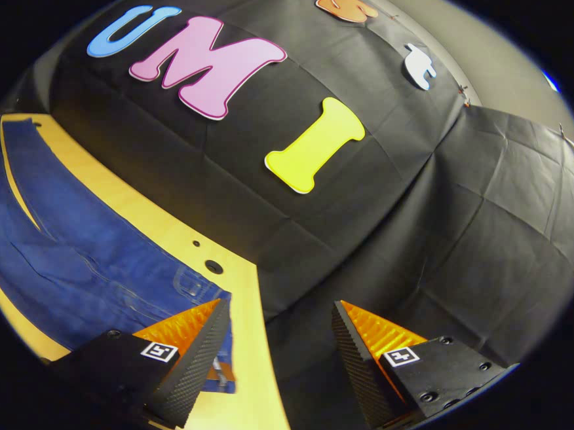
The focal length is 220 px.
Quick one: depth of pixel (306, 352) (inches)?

Depth: 25.0 inches.

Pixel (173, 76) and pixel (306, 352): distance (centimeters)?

Roughly 111.1 centimeters in a straight line.

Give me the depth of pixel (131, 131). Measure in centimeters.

It's 42.3 centimeters away.

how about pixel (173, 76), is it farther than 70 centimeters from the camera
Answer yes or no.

no

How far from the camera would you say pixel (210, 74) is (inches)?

Roughly 15.5 inches from the viewpoint.

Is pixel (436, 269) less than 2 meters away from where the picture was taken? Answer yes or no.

yes

